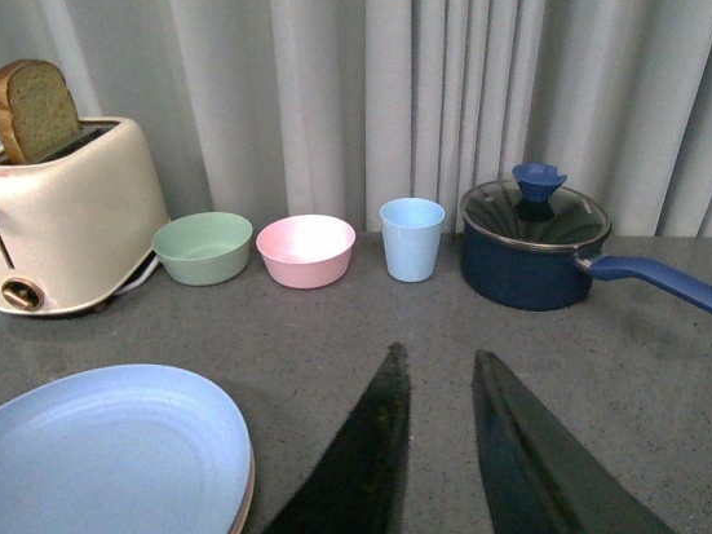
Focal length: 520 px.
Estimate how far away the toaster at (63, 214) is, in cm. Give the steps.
Physical size ≈ 15.7 cm
Edges: (46, 158), (92, 307)
Apparent size = √((92 − 46)² + (307 − 158)²) = 156 px
Distance = focal length × physical size / apparent size = 520 × 15.7 / 156 = 52.3 cm
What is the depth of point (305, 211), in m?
0.704
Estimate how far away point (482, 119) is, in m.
0.642
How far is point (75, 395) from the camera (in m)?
0.416
